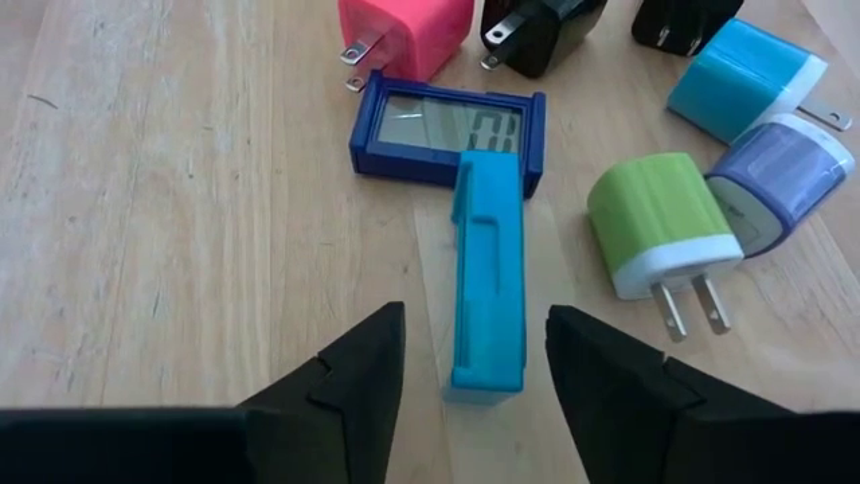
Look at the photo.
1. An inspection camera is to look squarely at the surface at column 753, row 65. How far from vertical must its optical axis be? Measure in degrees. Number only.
14
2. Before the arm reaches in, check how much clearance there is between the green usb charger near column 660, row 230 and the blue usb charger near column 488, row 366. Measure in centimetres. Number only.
3
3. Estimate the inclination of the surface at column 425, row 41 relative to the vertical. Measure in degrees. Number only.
6
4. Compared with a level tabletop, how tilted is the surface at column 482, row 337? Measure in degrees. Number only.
2
